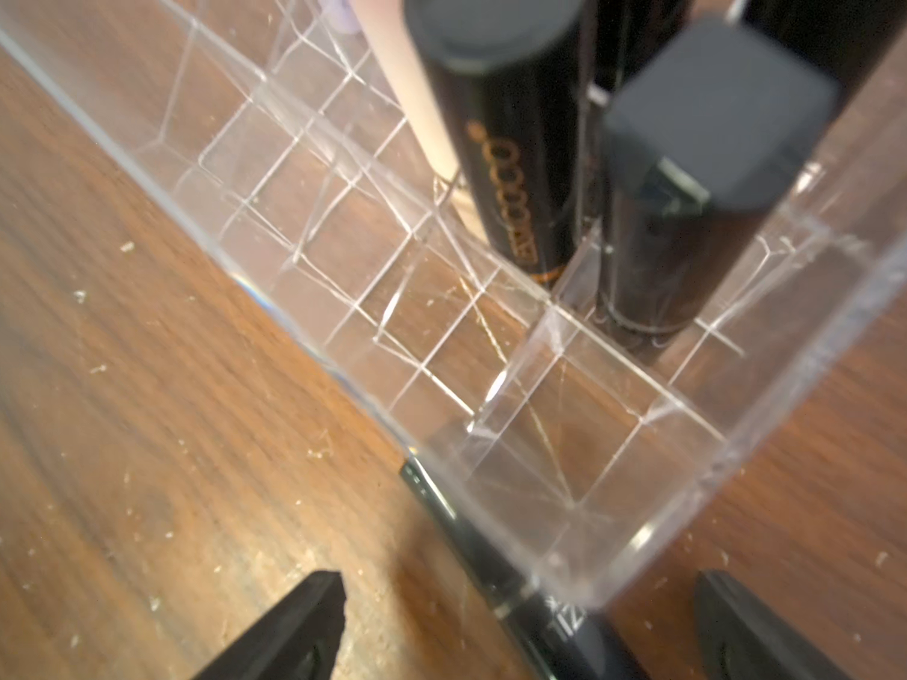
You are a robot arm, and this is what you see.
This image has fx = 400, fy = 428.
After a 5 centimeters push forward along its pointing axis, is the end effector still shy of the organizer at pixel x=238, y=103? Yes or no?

Yes

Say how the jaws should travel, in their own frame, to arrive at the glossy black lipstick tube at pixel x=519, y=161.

Right: 0.2 centimeters, up: 8.6 centimeters, back: 0.1 centimeters

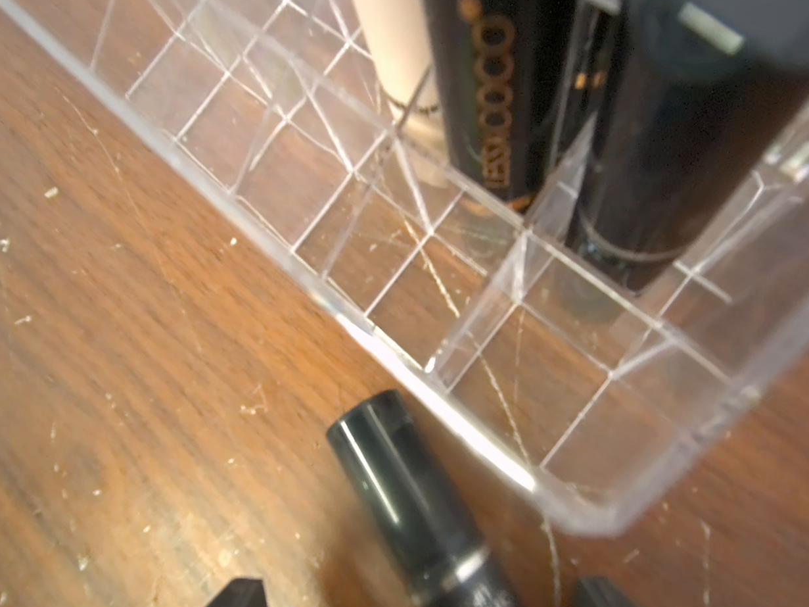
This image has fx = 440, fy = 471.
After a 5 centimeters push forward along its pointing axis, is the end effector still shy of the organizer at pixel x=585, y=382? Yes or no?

No

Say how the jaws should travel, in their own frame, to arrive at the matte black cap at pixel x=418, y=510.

Right: 0.4 centimeters, up: 1.7 centimeters, forward: 0.7 centimeters

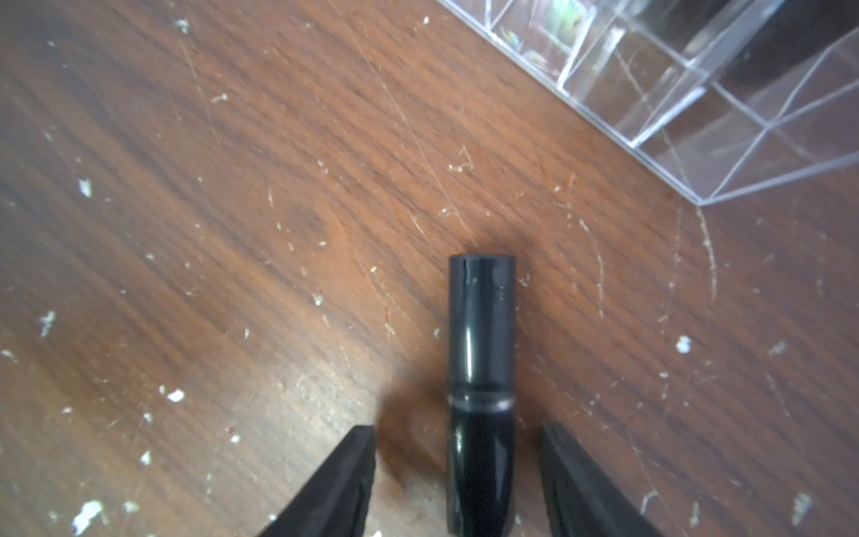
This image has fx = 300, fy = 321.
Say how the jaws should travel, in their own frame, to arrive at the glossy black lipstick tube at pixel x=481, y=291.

Right: 1.1 centimeters, up: 4.3 centimeters, forward: 1.3 centimeters

